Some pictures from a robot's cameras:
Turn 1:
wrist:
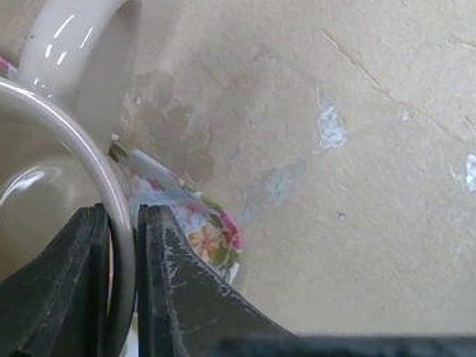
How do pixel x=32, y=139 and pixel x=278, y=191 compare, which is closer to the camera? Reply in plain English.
Depth-wise, of pixel x=32, y=139 and pixel x=278, y=191, the nearer is pixel x=32, y=139.
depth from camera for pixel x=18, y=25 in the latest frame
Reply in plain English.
From where the picture was taken, pixel x=18, y=25 in the latest frame is about 27.0 cm away.
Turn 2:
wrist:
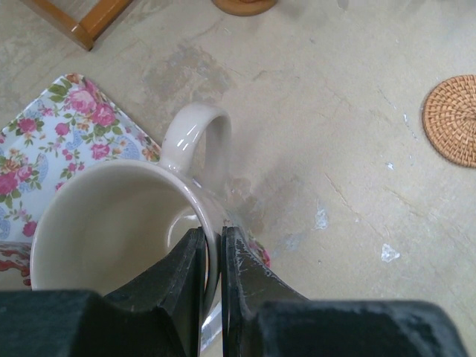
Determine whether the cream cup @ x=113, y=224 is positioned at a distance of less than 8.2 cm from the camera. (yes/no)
No
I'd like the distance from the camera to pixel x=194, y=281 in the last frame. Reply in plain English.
The camera is separated from pixel x=194, y=281 in the last frame by 10.2 cm.
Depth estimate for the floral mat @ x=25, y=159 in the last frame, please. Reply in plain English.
The distance between the lens and the floral mat @ x=25, y=159 in the last frame is 32.7 cm.
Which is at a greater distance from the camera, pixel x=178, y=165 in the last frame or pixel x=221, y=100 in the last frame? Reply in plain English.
Between pixel x=178, y=165 in the last frame and pixel x=221, y=100 in the last frame, the more distant from the lens is pixel x=221, y=100 in the last frame.
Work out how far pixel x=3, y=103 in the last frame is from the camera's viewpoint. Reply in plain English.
Pixel x=3, y=103 in the last frame is at a depth of 34.6 cm.
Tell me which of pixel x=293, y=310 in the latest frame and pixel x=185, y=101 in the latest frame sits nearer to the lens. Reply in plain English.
Between pixel x=293, y=310 in the latest frame and pixel x=185, y=101 in the latest frame, the one that comes first in depth is pixel x=293, y=310 in the latest frame.
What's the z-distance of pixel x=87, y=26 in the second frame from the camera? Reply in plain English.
The estimated depth of pixel x=87, y=26 in the second frame from the camera is 33.2 cm.
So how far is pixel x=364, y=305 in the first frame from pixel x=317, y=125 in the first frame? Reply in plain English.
Pixel x=317, y=125 in the first frame lies at a distance from pixel x=364, y=305 in the first frame of about 8.2 cm.
